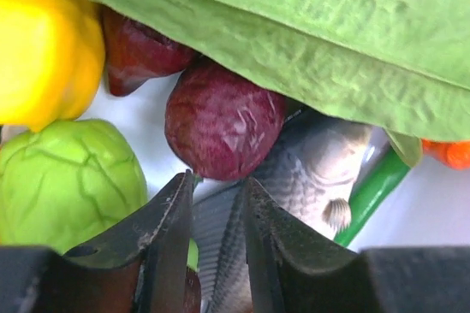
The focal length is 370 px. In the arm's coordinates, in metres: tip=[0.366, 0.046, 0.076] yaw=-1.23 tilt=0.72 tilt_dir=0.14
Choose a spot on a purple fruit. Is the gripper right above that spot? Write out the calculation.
Purple fruit: pixel (223, 114)
Going straight down, the gripper lands at: (213, 179)
Offset right in the picture ~ 0.004 m
Offset up in the picture ~ 0.028 m
Picture right, in the arm's axes = (cos(yaw), sin(yaw)) = (cos(-1.23), sin(-1.23)) = (0.334, -0.942)
Picture up, in the arm's axes = (-sin(yaw), cos(yaw)) = (0.942, 0.334)
Move = offset right * picture right + offset up * picture up = 0.004 * (0.334, -0.942) + 0.028 * (0.942, 0.334) = (0.028, 0.006) m
Target = tip + move = (0.366, 0.046) + (0.028, 0.006) = (0.394, 0.052) m
Length of the move = sqrt(0.028**2 + 0.006**2) = 0.029 m
Lined up (within 0.02 m)? 0.029 >= 0.02, so no
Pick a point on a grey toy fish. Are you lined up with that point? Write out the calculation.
Grey toy fish: pixel (306, 173)
Going straight down, the gripper lands at: (213, 179)
Offset right in the picture ~ 0.048 m
Offset up in the picture ~ -0.003 m
Picture right, in the arm's axes = (cos(yaw), sin(yaw)) = (cos(-1.23), sin(-1.23)) = (0.334, -0.942)
Picture up, in the arm's axes = (-sin(yaw), cos(yaw)) = (0.942, 0.334)
Move = offset right * picture right + offset up * picture up = 0.048 * (0.334, -0.942) + (-0.003) * (0.942, 0.334) = (0.013, -0.046) m
Target = tip + move = (0.366, 0.046) + (0.013, -0.046) = (0.379, 0.000) m
Length of the move = sqrt(0.013**2 + (-0.046)**2) = 0.048 m
Lined up (within 0.02 m)? 0.048 >= 0.02, so no
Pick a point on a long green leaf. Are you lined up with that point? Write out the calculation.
Long green leaf: pixel (340, 20)
Going straight down, the gripper lands at: (213, 179)
Offset right in the picture ~ 0.039 m
Offset up in the picture ~ 0.062 m
Picture right, in the arm's axes = (cos(yaw), sin(yaw)) = (cos(-1.23), sin(-1.23)) = (0.334, -0.942)
Picture up, in the arm's axes = (-sin(yaw), cos(yaw)) = (0.942, 0.334)
Move = offset right * picture right + offset up * picture up = 0.039 * (0.334, -0.942) + 0.062 * (0.942, 0.334) = (0.071, -0.016) m
Target = tip + move = (0.366, 0.046) + (0.071, -0.016) = (0.437, 0.030) m
Length of the move = sqrt(0.071**2 + (-0.016)**2) = 0.073 m
Lined up (within 0.02 m)? 0.073 >= 0.02, so no
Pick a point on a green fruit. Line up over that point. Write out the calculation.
Green fruit: pixel (69, 184)
Going straight down, the gripper lands at: (213, 179)
Offset right in the picture ~ -0.057 m
Offset up in the picture ~ 0.002 m
Picture right, in the arm's axes = (cos(yaw), sin(yaw)) = (cos(-1.23), sin(-1.23)) = (0.334, -0.942)
Picture up, in the arm's axes = (-sin(yaw), cos(yaw)) = (0.942, 0.334)
Move = offset right * picture right + offset up * picture up = -0.057 * (0.334, -0.942) + 0.002 * (0.942, 0.334) = (-0.017, 0.054) m
Target = tip + move = (0.366, 0.046) + (-0.017, 0.054) = (0.349, 0.100) m
Length of the move = sqrt((-0.017)**2 + 0.054**2) = 0.057 m
Already lined up (within 0.02 m)? 0.057 >= 0.02, so no
